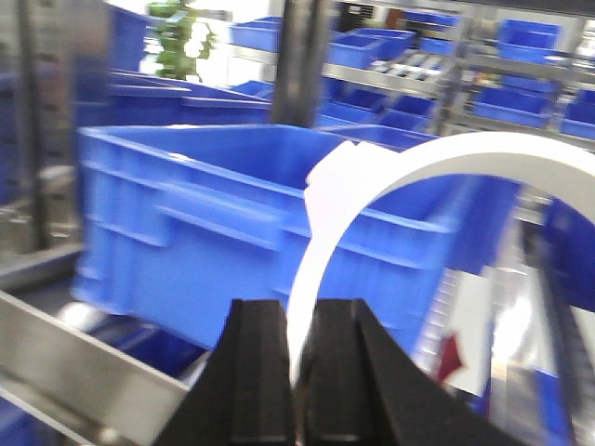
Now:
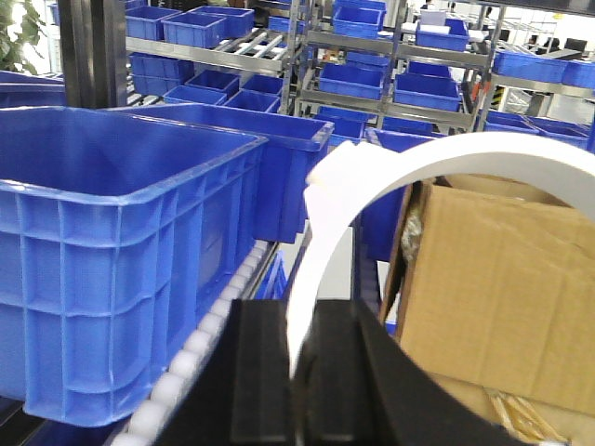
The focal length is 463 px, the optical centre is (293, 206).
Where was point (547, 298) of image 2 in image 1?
out of view
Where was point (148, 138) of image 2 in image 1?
hidden
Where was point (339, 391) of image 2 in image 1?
on the gripper
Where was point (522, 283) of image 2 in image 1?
out of view
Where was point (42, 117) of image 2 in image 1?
[273, 134]
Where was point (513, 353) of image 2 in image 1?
out of view
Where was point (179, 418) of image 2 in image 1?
on the gripper
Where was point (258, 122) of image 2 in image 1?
hidden
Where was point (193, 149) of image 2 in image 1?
hidden
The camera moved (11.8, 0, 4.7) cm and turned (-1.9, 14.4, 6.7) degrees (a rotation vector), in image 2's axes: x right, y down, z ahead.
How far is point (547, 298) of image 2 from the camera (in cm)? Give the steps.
In image 1: out of view, so can't triangulate
Depth by eye ≈ 36.2 cm
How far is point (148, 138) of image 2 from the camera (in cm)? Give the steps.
In image 1: hidden, so can't triangulate
Depth by eye ≈ 68.0 cm
